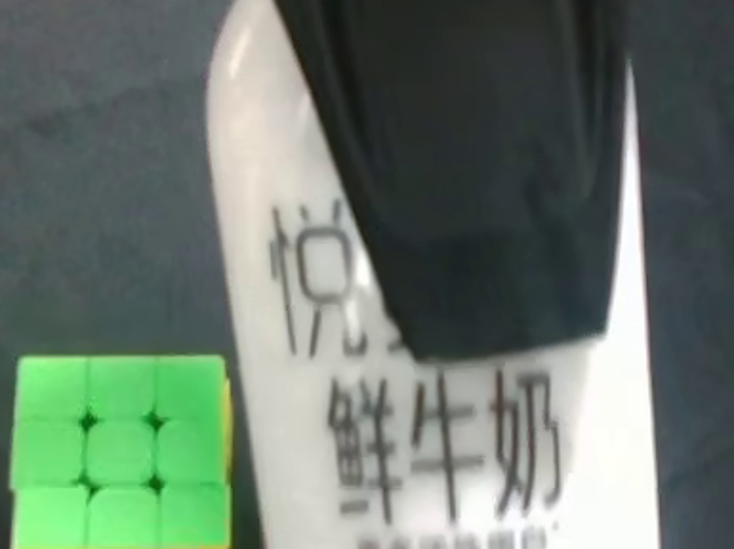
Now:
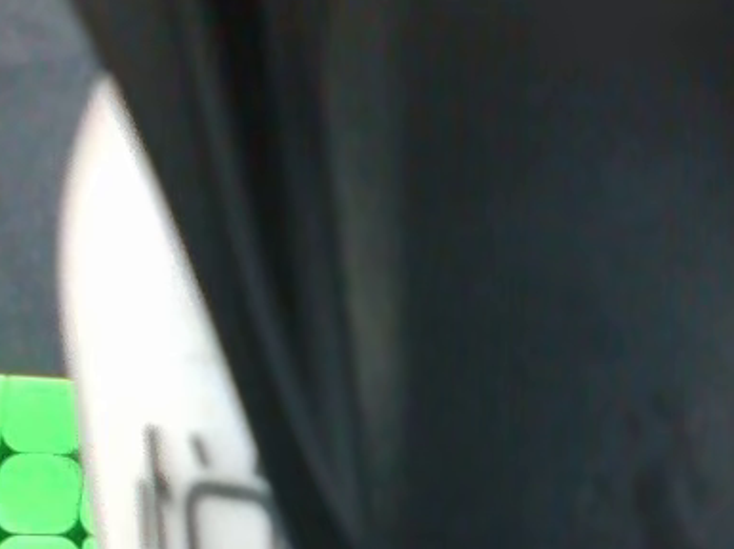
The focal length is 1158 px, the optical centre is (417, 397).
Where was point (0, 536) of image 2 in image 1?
[92, 489]
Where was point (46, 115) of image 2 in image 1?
[95, 151]
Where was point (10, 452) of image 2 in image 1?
[95, 420]
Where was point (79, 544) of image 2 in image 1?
[157, 492]
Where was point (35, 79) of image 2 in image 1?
[83, 121]
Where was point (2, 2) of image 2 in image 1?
[50, 60]
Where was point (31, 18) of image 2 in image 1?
[76, 71]
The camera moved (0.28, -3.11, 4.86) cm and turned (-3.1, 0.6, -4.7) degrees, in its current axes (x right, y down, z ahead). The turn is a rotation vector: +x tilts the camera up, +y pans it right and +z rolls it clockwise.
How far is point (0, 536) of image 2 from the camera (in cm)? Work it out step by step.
In image 1: (92, 489)
Lens distortion: small
Corrected for the turn = (92, 489) rotated by (3.1, -0.6, 4.7) degrees = (76, 399)
Parallax in y = 399 − 536 = -137 px
Pixels from centre = 399 − 397 = 2 px
Depth = (focal length × move down − pixels from centre × move ahead) ÷ parallax = (1158 × (-3.11) − 2 × 4.86) ÷ (-137) = (-3601.38 − 9.72) ÷ (-137) = -3611.1 ÷ (-137) = 26.4 cm
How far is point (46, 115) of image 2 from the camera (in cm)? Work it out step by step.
In image 1: (95, 151)
Lens distortion: small
Corrected for the turn = (95, 151) rotated by (3.1, -0.6, 4.7) degrees = (102, 57)
Parallax in y = 57 − 115 = -58 px
Pixels from centre = 57 − 397 = -340 px
Depth = (focal length × move down − pixels from centre × move ahead) ÷ parallax = (1158 × (-3.11) − (-340) × 4.86) ÷ (-58) = (-3601.38 − (-1652.4)) ÷ (-58) = -1948.98 ÷ (-58) = 33.6 cm
